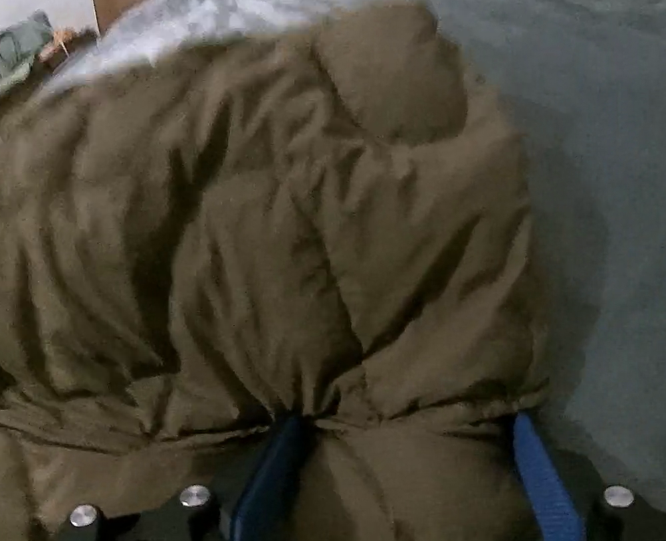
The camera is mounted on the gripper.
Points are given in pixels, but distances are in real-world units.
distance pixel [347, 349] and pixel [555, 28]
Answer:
415 mm
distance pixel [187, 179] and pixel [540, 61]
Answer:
294 mm
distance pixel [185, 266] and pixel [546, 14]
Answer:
480 mm
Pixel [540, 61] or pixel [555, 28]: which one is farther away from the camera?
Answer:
Pixel [555, 28]
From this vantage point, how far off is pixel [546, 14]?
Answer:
363 mm
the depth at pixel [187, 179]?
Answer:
121 mm
